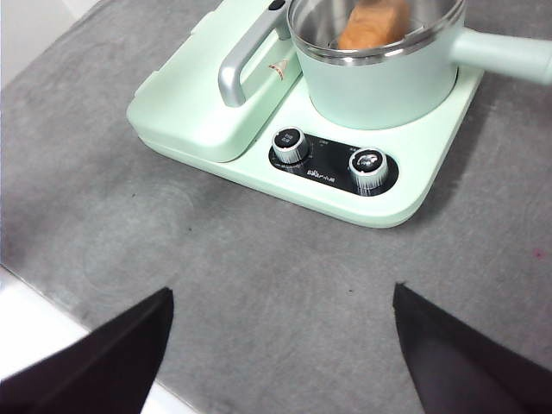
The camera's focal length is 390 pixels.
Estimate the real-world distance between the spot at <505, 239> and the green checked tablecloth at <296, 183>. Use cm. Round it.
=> I can't answer that: there isn't a green checked tablecloth in the photo.
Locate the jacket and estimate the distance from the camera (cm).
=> I can't find the jacket in this picture.
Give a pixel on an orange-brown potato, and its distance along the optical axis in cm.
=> <373, 26>, 34 cm
